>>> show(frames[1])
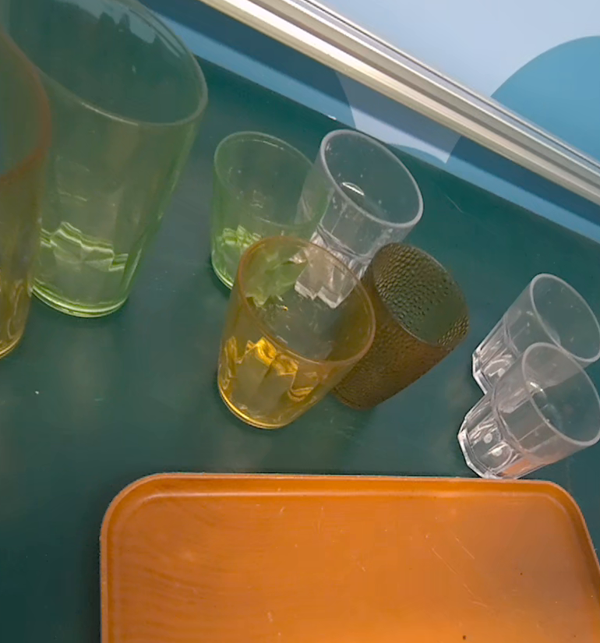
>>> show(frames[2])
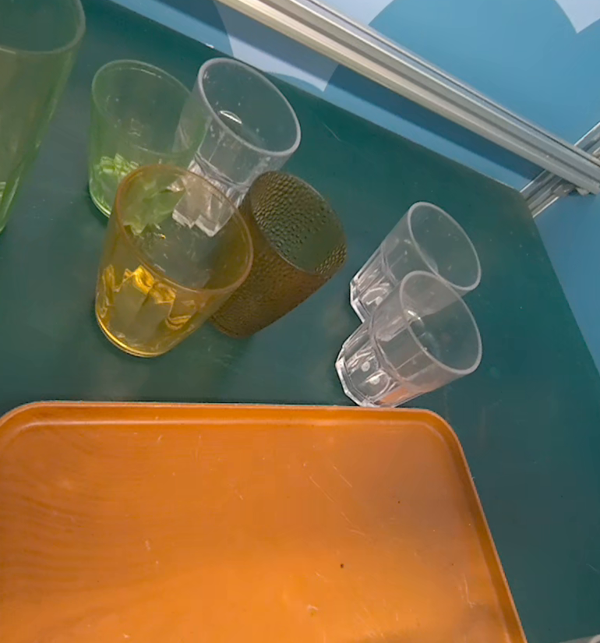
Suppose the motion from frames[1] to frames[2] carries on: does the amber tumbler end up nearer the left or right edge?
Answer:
Left
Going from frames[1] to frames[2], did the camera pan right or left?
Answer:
Right
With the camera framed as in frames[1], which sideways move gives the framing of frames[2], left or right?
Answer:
Right
